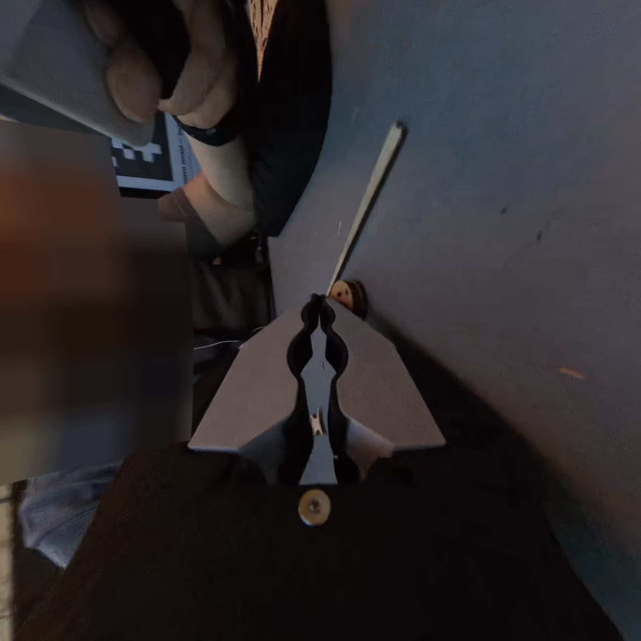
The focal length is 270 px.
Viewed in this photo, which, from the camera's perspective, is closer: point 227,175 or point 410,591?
point 410,591

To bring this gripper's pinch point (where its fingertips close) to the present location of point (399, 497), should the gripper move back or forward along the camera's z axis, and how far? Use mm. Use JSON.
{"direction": "back", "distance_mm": 102}

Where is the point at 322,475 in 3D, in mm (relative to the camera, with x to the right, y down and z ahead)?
(1, 129, 223)

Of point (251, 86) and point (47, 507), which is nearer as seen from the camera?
point (251, 86)

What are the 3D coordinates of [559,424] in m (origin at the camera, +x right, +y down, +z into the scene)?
(0.058, 0.025, 0.065)

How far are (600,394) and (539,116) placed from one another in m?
0.067

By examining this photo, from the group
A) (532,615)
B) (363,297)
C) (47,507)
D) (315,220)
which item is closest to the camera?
(532,615)

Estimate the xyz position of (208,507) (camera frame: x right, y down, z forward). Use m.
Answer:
(-0.021, 0.035, 0.050)

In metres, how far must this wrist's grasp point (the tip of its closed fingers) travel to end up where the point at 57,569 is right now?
5.694

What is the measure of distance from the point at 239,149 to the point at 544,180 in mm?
256

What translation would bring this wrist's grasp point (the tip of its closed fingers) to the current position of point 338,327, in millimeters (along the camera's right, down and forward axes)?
(9, 16, -47)

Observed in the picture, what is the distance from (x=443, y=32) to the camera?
0.091m

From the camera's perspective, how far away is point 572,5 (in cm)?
6.0

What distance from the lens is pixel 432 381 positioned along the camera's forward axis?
0.082 metres

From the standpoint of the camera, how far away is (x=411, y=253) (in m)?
0.109

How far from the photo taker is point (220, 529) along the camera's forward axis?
4.7 cm

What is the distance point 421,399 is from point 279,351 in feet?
0.158

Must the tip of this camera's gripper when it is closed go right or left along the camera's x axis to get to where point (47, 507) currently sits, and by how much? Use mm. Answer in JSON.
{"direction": "left", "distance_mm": 281}

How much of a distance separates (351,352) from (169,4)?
162mm

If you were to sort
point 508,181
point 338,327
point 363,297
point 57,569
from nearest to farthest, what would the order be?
point 508,181
point 338,327
point 363,297
point 57,569

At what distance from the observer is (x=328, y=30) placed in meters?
0.153

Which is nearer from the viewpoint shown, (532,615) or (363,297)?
(532,615)

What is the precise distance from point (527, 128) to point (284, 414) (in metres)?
0.097

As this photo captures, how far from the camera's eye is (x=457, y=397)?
7.7cm

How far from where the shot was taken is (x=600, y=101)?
0.057 metres

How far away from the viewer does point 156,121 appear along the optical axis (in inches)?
23.83

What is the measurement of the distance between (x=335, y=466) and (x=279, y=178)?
217mm
